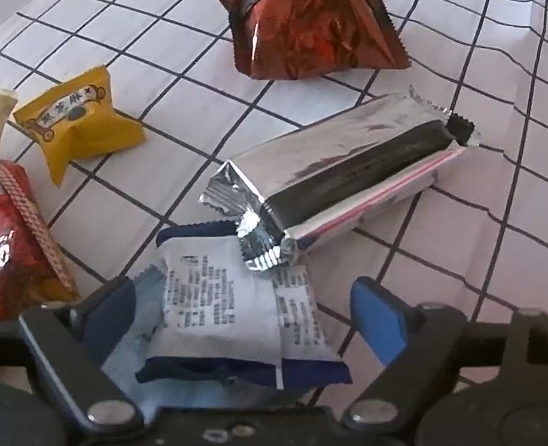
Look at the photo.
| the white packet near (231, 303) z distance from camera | 5.7 inches |
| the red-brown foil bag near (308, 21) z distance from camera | 7.8 inches |
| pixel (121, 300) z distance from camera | 4.5 inches |
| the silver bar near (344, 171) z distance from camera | 6.8 inches |
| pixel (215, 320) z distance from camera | 5.5 inches |
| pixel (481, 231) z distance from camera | 7.5 inches |
